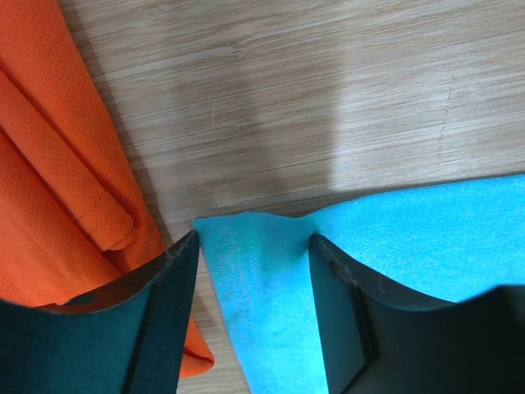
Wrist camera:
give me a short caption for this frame A dark two-fingered gripper at the edge of a blue cloth, with orange fabric to the left.
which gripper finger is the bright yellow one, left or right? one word Neither
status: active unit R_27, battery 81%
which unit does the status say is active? Unit R_27
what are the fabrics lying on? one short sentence They're lying on a wood-grain surface.
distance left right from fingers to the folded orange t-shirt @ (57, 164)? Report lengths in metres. left by 0.072 meters
